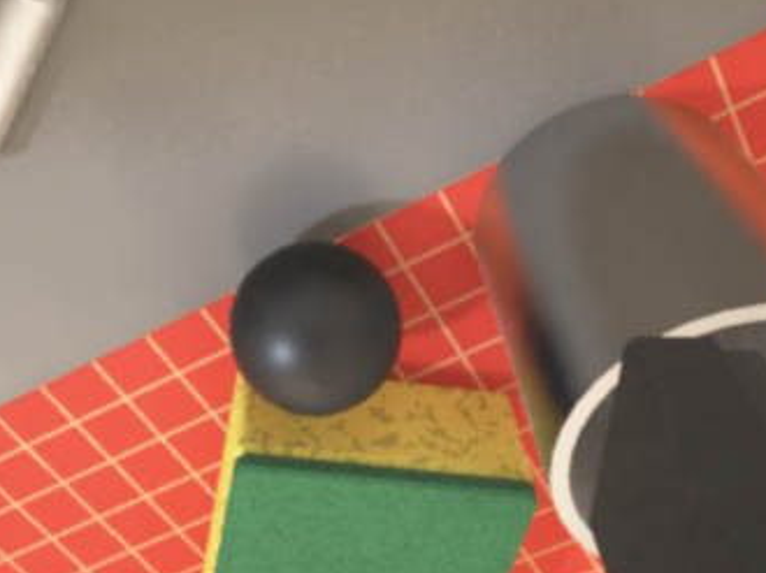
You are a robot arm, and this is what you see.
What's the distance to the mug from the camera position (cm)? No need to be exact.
17

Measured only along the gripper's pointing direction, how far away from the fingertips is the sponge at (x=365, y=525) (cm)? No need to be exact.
9

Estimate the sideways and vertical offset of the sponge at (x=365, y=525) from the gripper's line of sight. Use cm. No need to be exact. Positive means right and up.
(3, -11)

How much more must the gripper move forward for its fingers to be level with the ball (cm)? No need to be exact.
9

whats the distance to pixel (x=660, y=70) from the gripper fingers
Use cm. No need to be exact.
16

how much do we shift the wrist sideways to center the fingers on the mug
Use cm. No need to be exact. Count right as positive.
8

